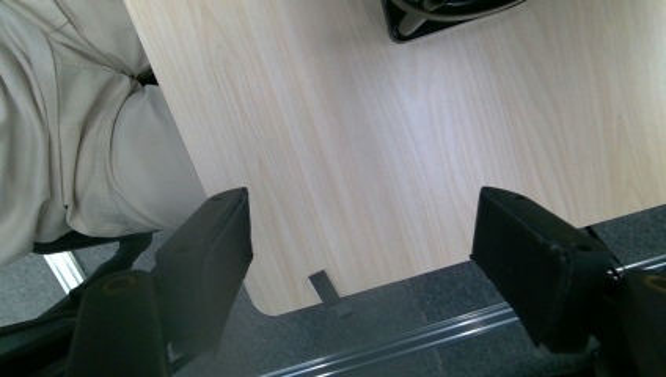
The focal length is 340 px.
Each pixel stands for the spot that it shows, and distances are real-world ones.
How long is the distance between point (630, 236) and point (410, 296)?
2.437 ft

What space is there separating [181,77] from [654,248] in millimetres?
1472

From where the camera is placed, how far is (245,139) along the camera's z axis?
0.351 m

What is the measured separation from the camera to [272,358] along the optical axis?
124.9 centimetres

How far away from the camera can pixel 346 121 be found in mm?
345

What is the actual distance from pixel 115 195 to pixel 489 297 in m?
1.148

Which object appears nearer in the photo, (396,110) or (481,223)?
(481,223)

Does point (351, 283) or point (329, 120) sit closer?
point (329, 120)

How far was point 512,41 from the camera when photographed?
0.322m

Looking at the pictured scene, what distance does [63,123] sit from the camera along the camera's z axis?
1.316 ft

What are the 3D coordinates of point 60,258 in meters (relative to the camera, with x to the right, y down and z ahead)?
(-0.878, 0.227, 1.094)

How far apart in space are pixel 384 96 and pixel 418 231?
5.82 inches

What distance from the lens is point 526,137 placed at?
34.4cm

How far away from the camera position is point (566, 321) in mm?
69

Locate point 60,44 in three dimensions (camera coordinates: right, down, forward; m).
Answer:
(-0.322, -0.170, 0.401)

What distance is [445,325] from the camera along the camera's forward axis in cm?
119.0

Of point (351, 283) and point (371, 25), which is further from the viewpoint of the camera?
point (351, 283)
